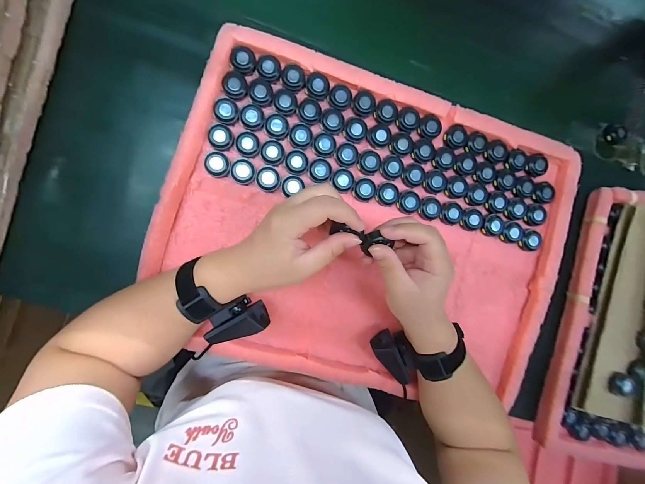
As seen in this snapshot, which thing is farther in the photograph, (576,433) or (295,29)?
(295,29)

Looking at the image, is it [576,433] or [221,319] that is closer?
[221,319]

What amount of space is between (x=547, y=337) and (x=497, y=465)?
0.210 m

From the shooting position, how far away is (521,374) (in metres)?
0.394

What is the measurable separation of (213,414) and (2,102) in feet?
1.215

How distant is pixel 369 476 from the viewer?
0.842 ft

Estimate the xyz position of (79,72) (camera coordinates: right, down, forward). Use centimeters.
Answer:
(-29.0, -20.3, 34.5)

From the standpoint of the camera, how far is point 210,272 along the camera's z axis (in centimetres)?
26.6

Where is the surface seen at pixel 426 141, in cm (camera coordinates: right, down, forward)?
(13.5, -13.1, 37.7)

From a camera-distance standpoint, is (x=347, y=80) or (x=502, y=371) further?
(x=502, y=371)

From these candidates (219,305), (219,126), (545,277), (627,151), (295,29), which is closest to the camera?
(219,305)

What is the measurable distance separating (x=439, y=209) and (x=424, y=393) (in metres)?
0.231

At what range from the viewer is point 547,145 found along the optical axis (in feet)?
1.326

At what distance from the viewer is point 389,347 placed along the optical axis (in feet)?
1.095

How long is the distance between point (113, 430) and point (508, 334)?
1.506 ft

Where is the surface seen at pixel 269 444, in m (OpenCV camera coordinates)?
(-0.044, 0.171, 0.245)

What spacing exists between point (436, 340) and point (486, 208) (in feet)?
0.660

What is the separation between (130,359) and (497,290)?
17.79 inches

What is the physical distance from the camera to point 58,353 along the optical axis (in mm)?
270

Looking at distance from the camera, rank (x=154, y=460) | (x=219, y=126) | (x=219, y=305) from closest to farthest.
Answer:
(x=154, y=460)
(x=219, y=305)
(x=219, y=126)

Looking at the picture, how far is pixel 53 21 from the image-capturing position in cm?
31.8

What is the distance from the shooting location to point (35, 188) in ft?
1.132

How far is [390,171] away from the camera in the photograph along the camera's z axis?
0.368 metres
